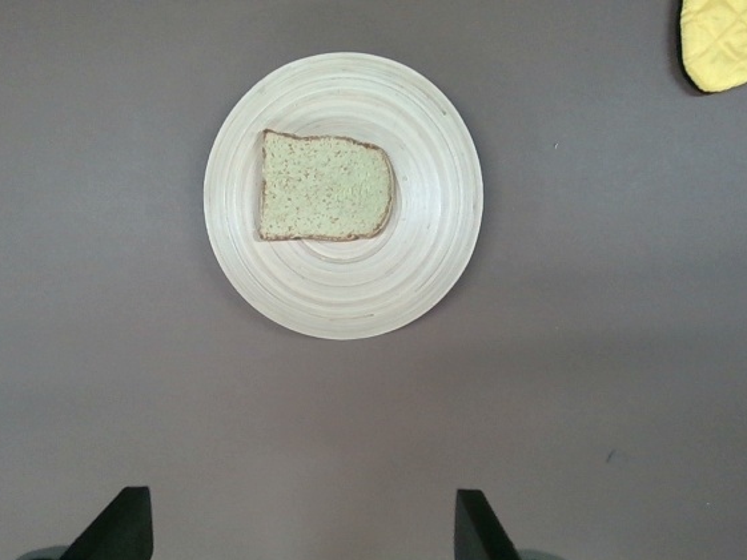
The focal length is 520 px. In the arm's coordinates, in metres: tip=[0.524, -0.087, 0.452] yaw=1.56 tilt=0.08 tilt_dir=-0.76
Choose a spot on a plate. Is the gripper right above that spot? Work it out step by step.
Plate: pixel (360, 289)
Going straight down, the gripper lands at: (347, 324)
Error right in the picture ≈ 0.016 m
Error up in the picture ≈ 0.040 m
Picture right, in the arm's axes = (cos(yaw), sin(yaw)) = (cos(1.56), sin(1.56)) = (0.011, 1.000)
Picture up, in the arm's axes = (-sin(yaw), cos(yaw)) = (-1.000, 0.011)
Move = error right × picture right + error up × picture up = 0.016 × (0.011, 1.000) + 0.040 × (-1.000, 0.011) = (-0.040, 0.016) m
Goal = tip + move = (0.524, -0.087) + (-0.040, 0.016) = (0.484, -0.071) m
Distance to move = √((-0.040)² + 0.016²) = 0.043 m
Lined up (within 0.02 m)? 0.043 ≥ 0.02, so no
